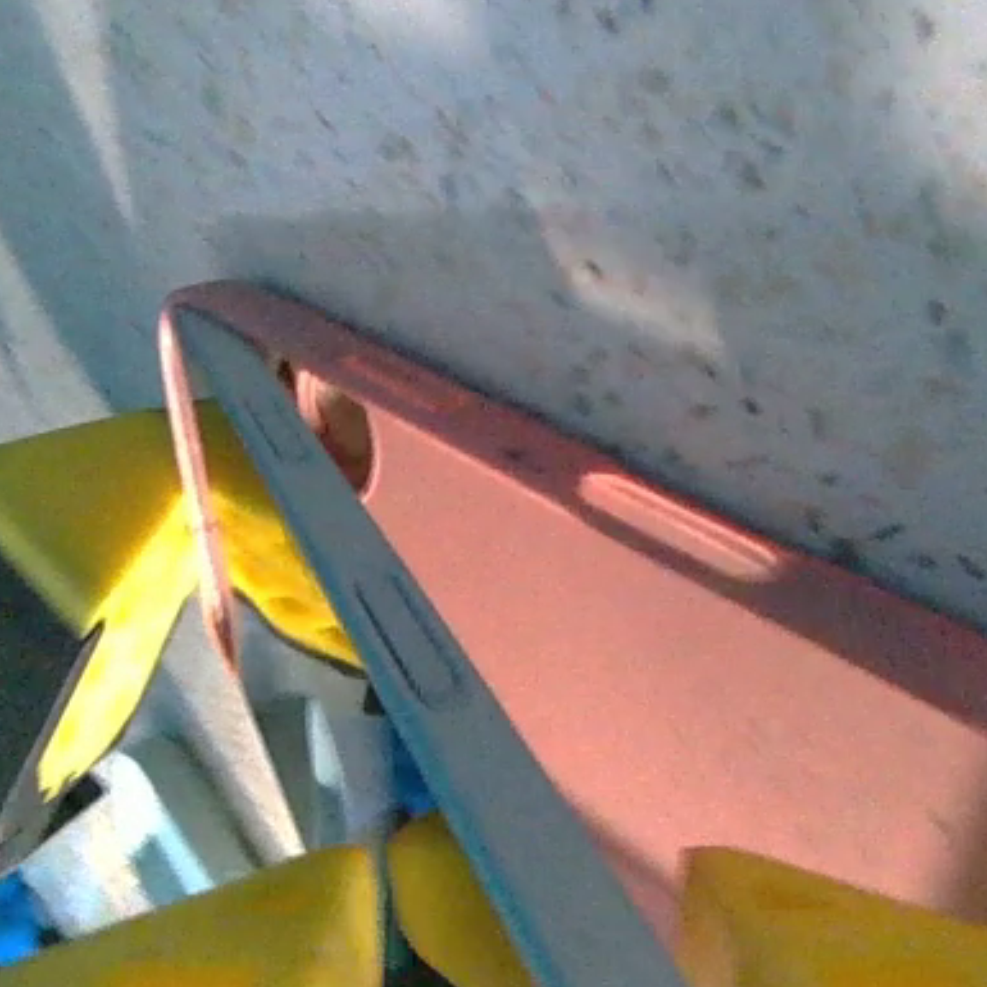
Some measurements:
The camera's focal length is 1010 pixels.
Where's the pink case at pixel x=767, y=721 relative to you, gripper frame, all three ways (cm)? Roughly is fine. Answer in a sentence.
For the tool tip to get to the pink case at pixel x=767, y=721, move it 2 cm right, 1 cm up and 1 cm forward.

